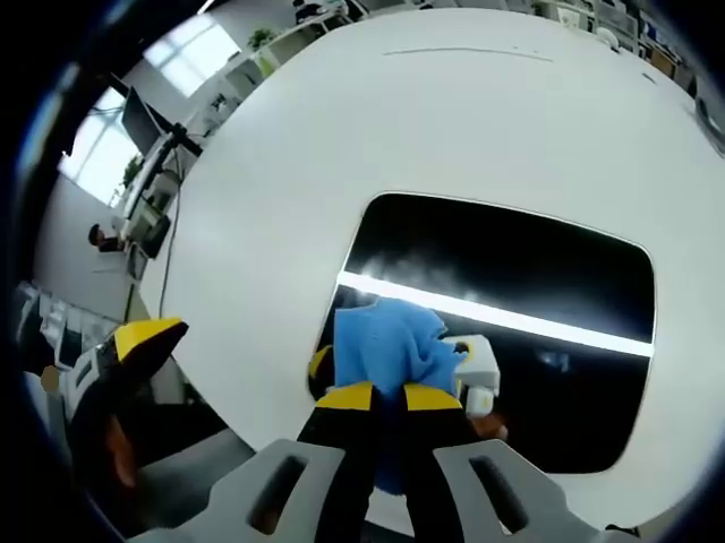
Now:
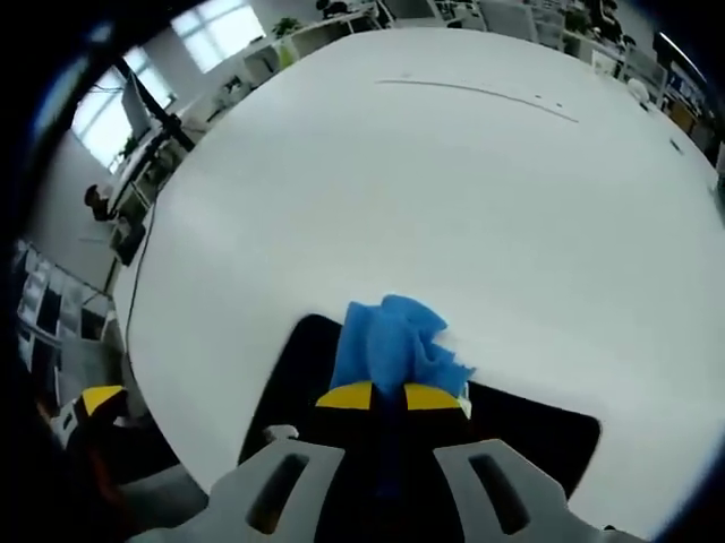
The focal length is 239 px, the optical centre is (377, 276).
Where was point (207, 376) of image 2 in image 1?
[264, 300]
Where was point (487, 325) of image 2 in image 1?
[524, 180]
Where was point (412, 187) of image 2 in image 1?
[435, 110]
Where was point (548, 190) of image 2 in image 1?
[538, 102]
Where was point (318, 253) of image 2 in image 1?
[370, 161]
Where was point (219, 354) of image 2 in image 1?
[277, 272]
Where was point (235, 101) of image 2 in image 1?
[224, 117]
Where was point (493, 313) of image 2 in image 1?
[525, 173]
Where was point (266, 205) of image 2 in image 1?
[308, 147]
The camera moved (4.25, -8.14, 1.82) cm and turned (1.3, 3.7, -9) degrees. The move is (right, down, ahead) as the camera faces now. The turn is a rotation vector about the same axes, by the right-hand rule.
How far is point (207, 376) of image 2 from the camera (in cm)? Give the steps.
In image 1: (264, 300)
Lens distortion: too large to triangulate
Estimated depth: about 16.2 cm
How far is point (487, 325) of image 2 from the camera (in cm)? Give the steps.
In image 1: (524, 180)
Lens distortion: too large to triangulate
Estimated depth: about 13.5 cm
